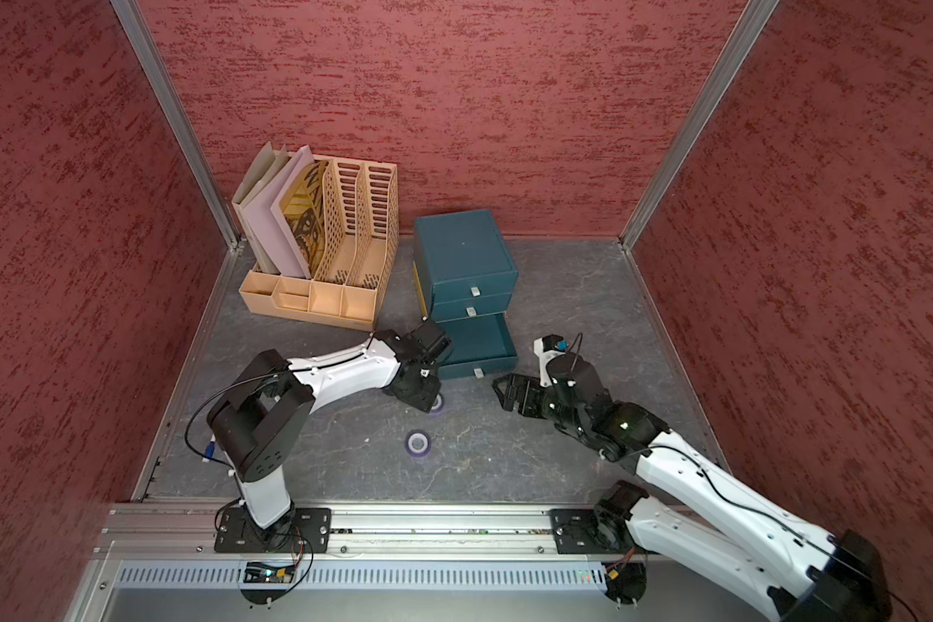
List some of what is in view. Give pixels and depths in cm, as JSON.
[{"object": "purple tape roll", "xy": [417, 443], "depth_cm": 85.7}, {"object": "yellow patterned book", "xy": [303, 208], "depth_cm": 100.6}, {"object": "grey-beige folder", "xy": [269, 160], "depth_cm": 96.8}, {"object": "aluminium front rail", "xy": [372, 548], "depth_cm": 74.8}]
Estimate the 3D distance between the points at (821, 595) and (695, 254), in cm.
75.4
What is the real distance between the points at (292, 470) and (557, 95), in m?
0.98
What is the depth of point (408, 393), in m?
0.78
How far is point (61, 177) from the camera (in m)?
0.66
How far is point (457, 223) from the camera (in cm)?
95.3
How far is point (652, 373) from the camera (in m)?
0.97
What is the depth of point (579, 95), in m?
0.93
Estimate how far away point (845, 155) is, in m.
0.65
